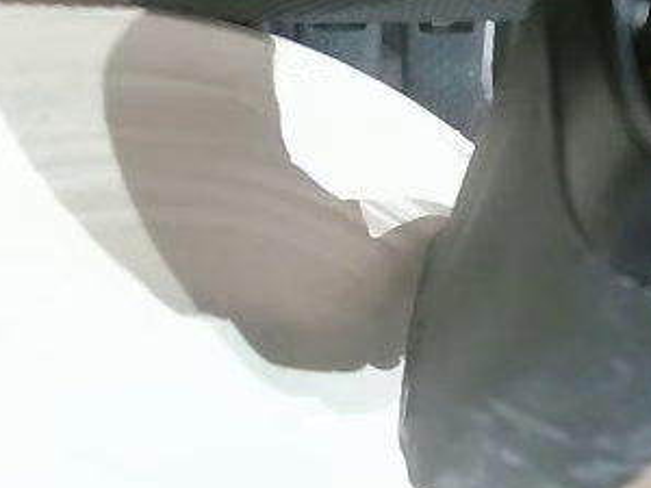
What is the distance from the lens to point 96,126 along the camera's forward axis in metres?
0.105

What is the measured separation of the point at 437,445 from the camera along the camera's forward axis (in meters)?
0.082

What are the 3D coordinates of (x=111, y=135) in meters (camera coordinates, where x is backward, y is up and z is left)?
(-0.106, 0.017, 0.032)

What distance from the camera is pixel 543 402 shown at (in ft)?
0.196

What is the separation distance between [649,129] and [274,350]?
7.9 centimetres

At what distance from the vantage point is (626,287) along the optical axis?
0.144ft

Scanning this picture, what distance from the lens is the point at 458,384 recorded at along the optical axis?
0.072m

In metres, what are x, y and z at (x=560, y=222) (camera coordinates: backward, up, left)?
(-0.046, 0.002, -0.017)

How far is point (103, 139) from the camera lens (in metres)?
0.106

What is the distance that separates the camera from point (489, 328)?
0.198 ft

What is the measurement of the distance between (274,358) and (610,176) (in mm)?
76

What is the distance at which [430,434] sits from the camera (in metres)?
0.083

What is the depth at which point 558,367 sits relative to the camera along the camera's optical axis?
0.055 metres

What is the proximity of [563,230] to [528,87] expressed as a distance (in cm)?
1.1

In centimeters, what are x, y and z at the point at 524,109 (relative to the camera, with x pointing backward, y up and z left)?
(-4.6, 1.0, -1.4)

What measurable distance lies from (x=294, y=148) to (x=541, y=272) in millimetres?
57
